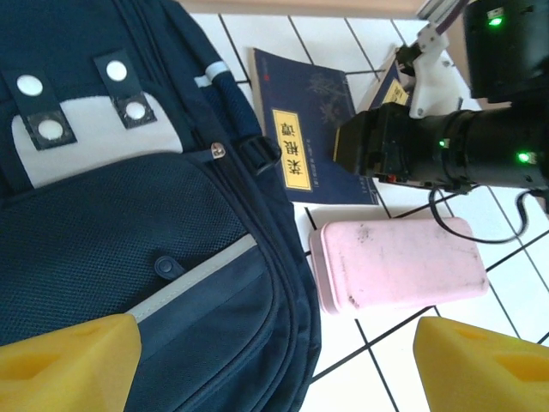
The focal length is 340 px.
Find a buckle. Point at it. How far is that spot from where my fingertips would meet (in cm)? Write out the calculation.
Where the fingertips would meet: pixel (277, 331), depth ≈ 9.4 cm
Buckle: pixel (260, 152), depth ≈ 29.1 cm
Ahead = object depth - fingertip depth = 29.1 - 9.4 = 19.7 cm
Right of the fingertips ≈ -1.2 cm
Down from the fingertips ≈ -8.2 cm
Total distance = √(ahead² + right² + down²) = √(19.7² + (-1.2)² + (-8.2)²) = 21.4 cm
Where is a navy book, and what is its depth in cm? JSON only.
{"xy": [304, 102], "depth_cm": 38.6}
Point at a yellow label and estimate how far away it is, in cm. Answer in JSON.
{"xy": [286, 120], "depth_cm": 36.3}
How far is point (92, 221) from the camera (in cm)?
20.1
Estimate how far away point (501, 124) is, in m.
0.220
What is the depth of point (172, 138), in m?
0.260
